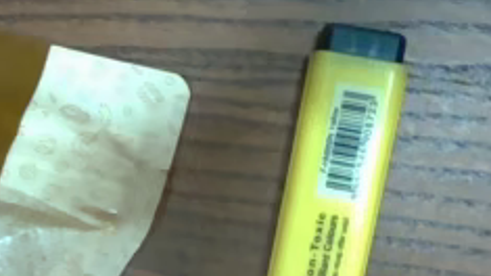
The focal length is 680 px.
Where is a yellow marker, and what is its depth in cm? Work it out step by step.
Position in the image: (356, 65)
Edges: (277, 234), (367, 252)
Size in the image = sqrt((367 - 277)**2 + (252 - 234)**2) = 92 px
True size ~ 2.4 cm
Distance from the camera = focal length * true size / size in the image = 680 * 2.4 / 92 = 17.7 cm
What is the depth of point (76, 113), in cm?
19.4
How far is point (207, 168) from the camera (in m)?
0.20
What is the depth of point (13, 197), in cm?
18.6
